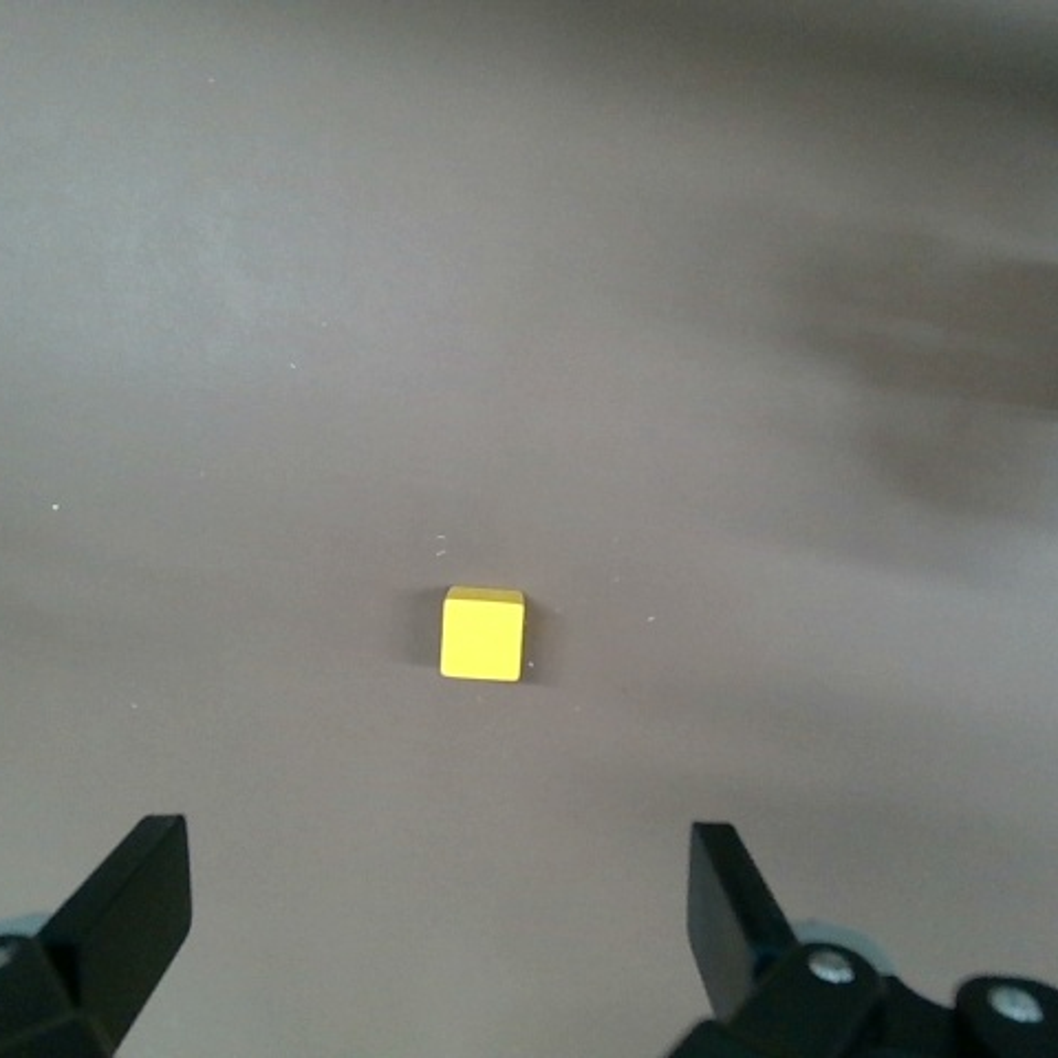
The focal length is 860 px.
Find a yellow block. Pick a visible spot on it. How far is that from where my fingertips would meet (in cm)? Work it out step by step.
Where the fingertips would meet: pixel (447, 842), depth ≈ 16.4 cm
Yellow block: pixel (481, 640), depth ≈ 53.3 cm
Forward = object depth - fingertip depth = 53.3 - 16.4 = 36.9 cm
Right of the fingertips ≈ -0.3 cm
Down from the fingertips ≈ 0.8 cm
Straight-line distance = √(forward² + right² + down²) = √(36.9² + (-0.3)² + 0.8²) = 36.9 cm
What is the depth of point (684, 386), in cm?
56.0
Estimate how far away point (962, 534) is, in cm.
56.4
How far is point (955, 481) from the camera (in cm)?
56.0
